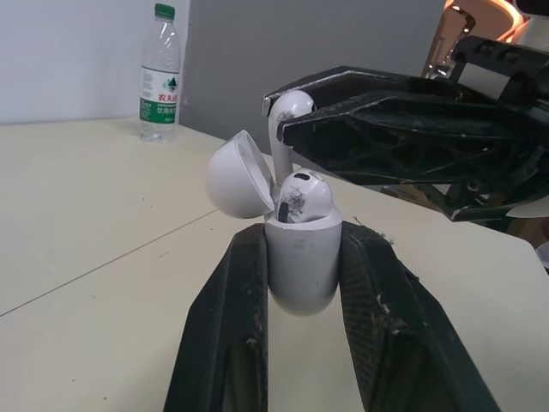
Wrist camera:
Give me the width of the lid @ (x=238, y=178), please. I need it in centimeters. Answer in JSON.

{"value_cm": 1.7}

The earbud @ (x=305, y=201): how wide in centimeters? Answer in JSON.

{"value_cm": 1.3}

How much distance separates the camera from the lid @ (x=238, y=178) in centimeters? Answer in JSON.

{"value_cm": 8.1}

